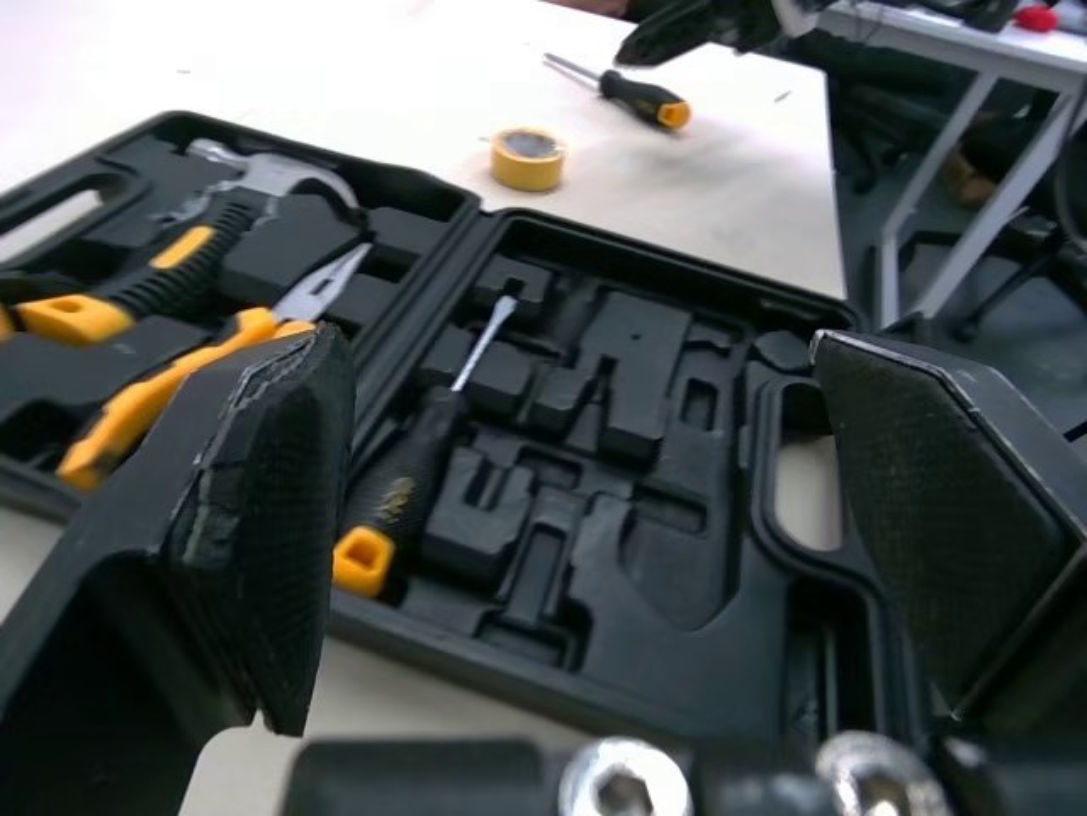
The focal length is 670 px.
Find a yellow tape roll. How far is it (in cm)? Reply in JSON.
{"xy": [527, 157], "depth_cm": 41.2}
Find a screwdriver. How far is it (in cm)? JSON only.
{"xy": [391, 500], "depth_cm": 21.3}
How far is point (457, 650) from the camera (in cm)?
17.9
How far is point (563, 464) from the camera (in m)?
0.26
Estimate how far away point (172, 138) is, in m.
0.37
